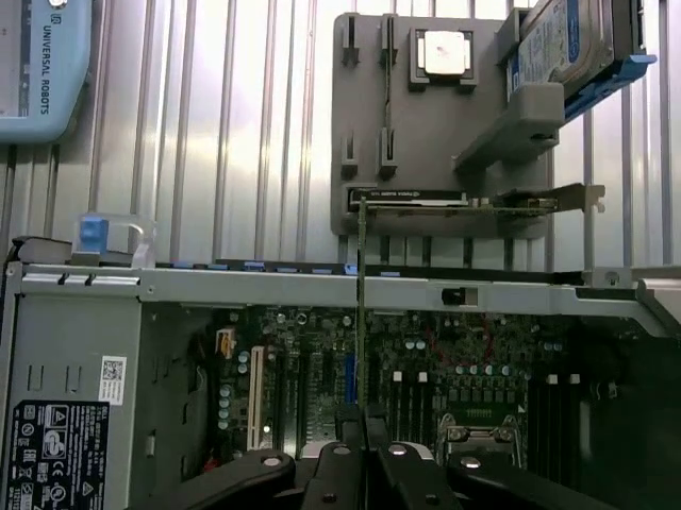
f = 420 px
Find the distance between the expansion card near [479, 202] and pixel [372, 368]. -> ~16.8 cm
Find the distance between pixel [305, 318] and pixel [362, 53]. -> ~25.9 cm
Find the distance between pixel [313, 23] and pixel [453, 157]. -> ~19.3 cm
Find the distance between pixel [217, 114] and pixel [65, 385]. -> ~27.7 cm
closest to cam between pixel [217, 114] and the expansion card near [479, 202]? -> the expansion card near [479, 202]
